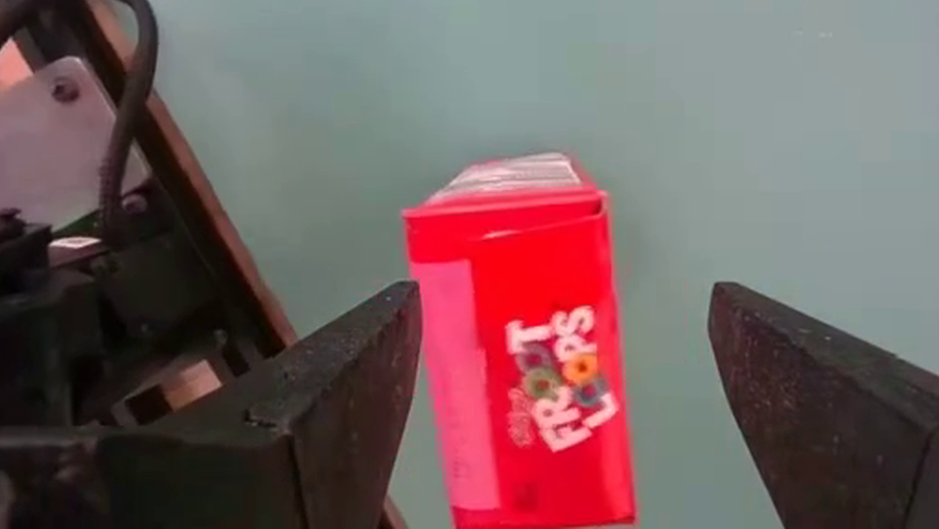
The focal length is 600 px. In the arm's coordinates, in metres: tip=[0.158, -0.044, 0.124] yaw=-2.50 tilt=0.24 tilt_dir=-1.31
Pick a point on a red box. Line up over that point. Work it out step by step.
Red box: pixel (510, 233)
Where the gripper would land: (560, 293)
Offset right in the picture ≈ -0.010 m
Offset up in the picture ≈ 0.012 m
Picture right, in the arm's axes = (cos(yaw), sin(yaw)) = (cos(-2.50), sin(-2.50)) = (-0.801, -0.598)
Picture up, in the arm's axes = (-sin(yaw), cos(yaw)) = (0.598, -0.801)
Move = offset right × picture right + offset up × picture up = -0.010 × (-0.801, -0.598) + 0.012 × (0.598, -0.801) = (0.015, -0.004) m
New position = tip + move = (0.158, -0.044) + (0.015, -0.004) = (0.173, -0.048) m
Length of the move = √(0.015² + (-0.004)²) = 0.016 m
Already lined up (within 0.02 m)? 0.016 < 0.02, so yes
